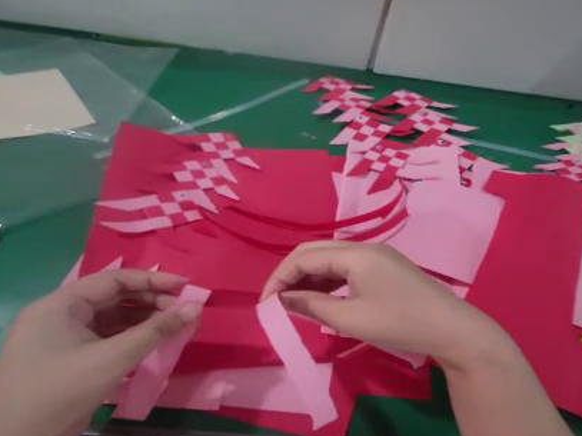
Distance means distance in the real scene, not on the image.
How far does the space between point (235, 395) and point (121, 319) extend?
0.10 meters

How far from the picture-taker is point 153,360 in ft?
0.86

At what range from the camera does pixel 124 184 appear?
411 mm

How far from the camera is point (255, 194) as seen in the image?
0.44 meters

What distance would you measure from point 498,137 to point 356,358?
0.40m

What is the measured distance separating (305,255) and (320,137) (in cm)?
29.6

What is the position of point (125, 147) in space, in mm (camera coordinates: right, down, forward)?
(-147, -83, 433)

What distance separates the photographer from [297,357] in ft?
0.70

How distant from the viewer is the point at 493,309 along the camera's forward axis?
0.33 meters

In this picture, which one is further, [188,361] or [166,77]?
[166,77]

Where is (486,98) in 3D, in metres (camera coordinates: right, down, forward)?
(0.263, -0.212, 0.599)

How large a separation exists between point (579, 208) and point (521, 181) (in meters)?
0.07

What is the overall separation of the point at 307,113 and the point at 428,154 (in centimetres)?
15.6

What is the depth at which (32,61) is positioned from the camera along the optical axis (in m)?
0.58

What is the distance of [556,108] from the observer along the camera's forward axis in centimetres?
60.2

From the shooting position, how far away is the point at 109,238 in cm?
37.9

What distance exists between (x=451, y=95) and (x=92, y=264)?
0.51 m

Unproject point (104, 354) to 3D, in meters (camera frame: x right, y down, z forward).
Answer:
(-0.088, 0.086, 0.224)

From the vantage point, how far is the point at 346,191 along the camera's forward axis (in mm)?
445

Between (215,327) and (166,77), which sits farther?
(166,77)
